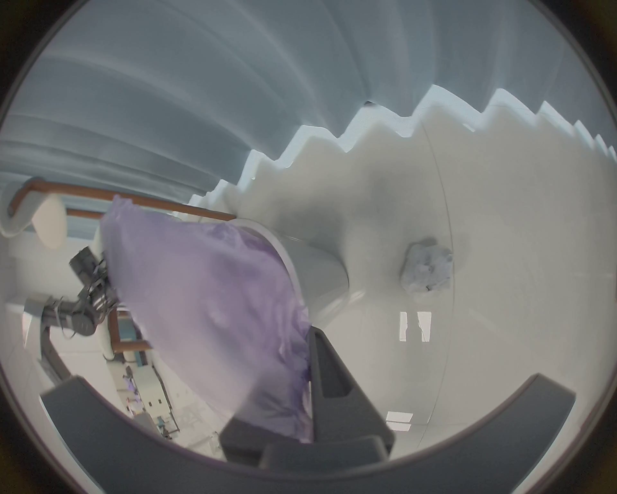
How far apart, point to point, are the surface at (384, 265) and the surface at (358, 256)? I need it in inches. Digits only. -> 2
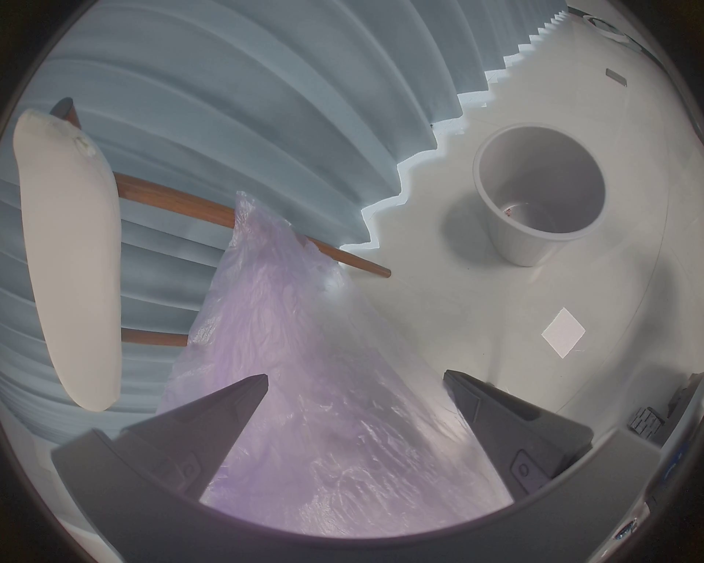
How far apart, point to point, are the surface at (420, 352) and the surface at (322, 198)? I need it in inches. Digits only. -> 19
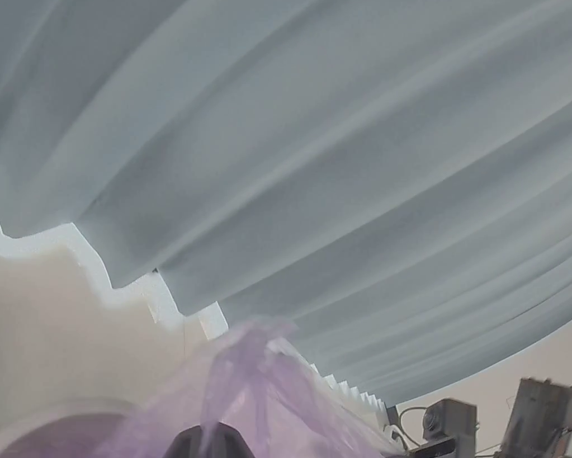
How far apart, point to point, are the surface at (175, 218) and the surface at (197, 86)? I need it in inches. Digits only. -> 7
